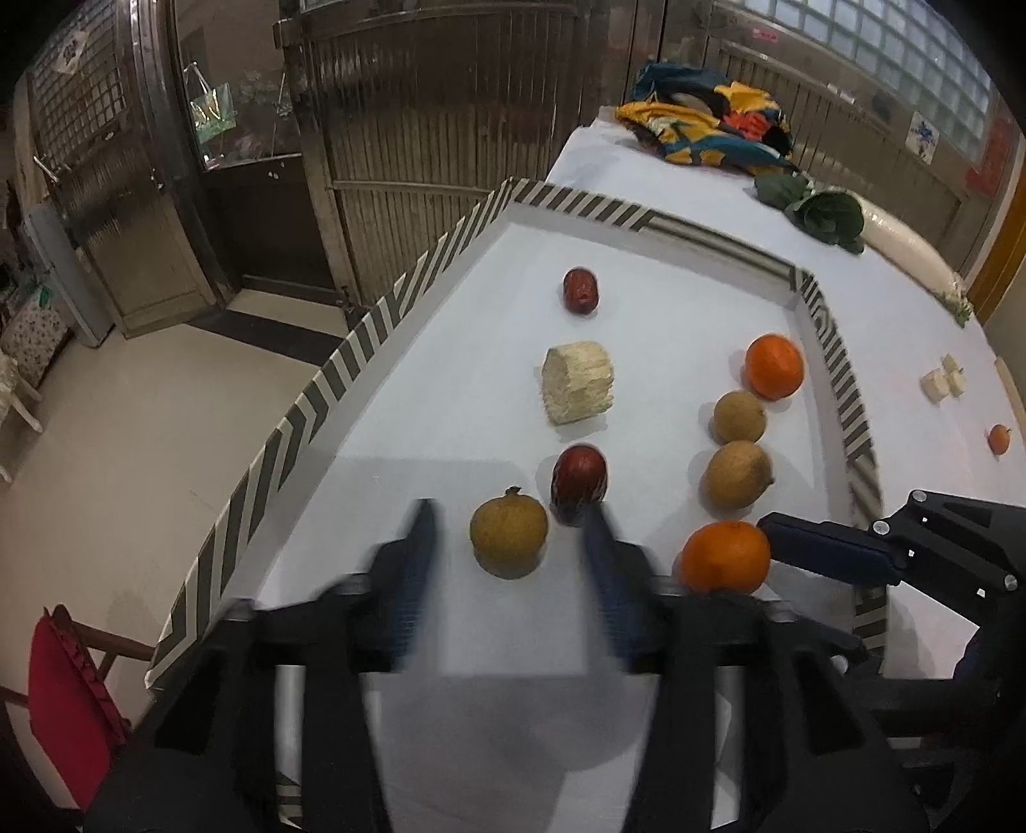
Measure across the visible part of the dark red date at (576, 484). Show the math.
Physical size ≈ 1.9 cm
Endpoints: (551, 484), (606, 484)
Apparent size = 606 - 551 = 55 px
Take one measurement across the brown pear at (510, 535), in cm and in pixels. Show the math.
Physical size ≈ 2.7 cm
Endpoints: (474, 557), (547, 514)
Apparent size = √((547 - 474)² + (557 - 514)²) = 85 px
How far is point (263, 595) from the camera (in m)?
0.115
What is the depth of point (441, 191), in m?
0.799
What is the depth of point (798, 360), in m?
0.159
